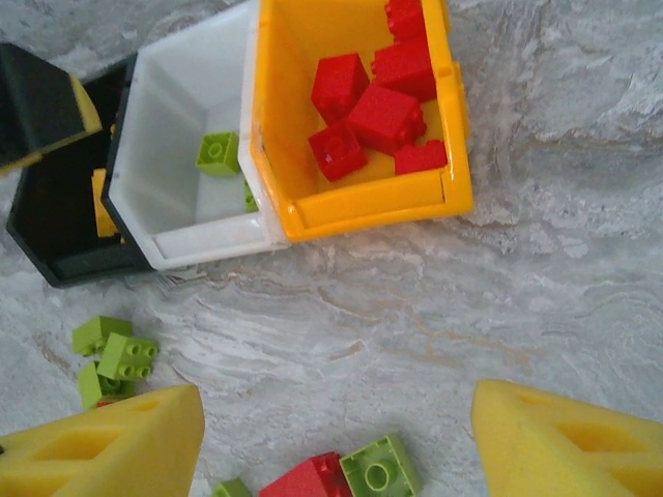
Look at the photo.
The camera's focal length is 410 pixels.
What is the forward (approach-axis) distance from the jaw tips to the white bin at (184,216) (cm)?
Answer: 25.3
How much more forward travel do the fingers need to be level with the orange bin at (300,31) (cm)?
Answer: 28.0
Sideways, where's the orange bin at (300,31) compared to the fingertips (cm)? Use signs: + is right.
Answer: -2.4
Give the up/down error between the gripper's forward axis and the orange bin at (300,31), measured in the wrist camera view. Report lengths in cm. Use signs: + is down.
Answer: -9.1
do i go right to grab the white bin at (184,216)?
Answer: no
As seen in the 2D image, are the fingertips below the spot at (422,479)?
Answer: no
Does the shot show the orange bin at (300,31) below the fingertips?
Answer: no
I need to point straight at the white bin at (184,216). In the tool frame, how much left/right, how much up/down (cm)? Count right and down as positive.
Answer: [-12.6, 5.0]
